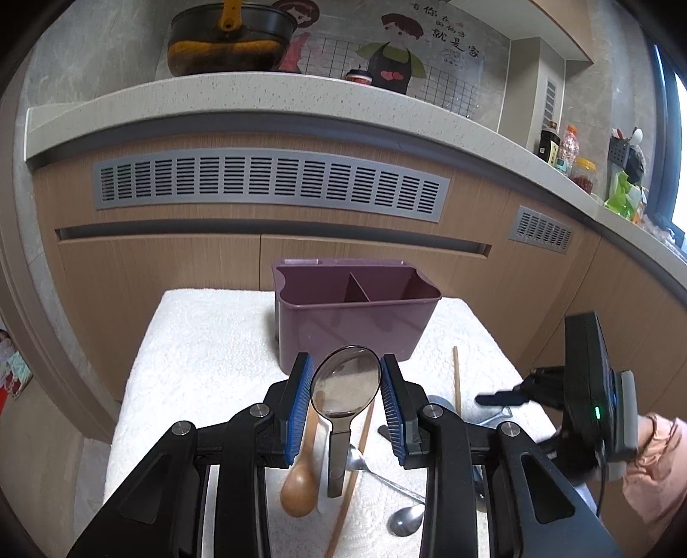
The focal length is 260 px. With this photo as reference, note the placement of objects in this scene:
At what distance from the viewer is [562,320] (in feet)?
2.03

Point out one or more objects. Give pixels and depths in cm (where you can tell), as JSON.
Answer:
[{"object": "purple two-compartment utensil holder", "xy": [357, 326], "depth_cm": 27.1}, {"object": "pink sleeve", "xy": [653, 464]}, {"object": "white towel", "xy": [206, 352], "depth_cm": 28.7}, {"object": "wooden spoon", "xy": [299, 485], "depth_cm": 17.4}, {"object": "smoky clear spoon", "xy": [346, 386]}, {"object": "metal spoon", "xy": [404, 522]}]

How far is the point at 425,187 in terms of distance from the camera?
0.39 m

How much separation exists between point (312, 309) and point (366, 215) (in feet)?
0.70

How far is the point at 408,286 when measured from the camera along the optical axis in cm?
35.7

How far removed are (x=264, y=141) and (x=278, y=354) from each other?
0.28m

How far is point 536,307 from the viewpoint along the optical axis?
64.0cm

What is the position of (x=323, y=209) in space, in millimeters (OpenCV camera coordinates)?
(-31, -118, 375)

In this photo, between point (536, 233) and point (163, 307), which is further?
point (536, 233)

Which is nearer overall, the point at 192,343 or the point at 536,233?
the point at 192,343

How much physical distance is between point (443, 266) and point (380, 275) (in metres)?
0.20

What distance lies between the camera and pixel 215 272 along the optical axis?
15.41 inches

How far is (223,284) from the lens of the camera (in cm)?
40.5

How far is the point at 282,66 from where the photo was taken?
618mm

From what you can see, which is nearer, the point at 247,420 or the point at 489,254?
the point at 247,420

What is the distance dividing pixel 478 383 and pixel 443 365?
0.191ft

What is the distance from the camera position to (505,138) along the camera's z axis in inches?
12.95

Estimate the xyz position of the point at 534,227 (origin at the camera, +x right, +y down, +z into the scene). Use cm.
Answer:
(43.4, -14.2, 47.5)
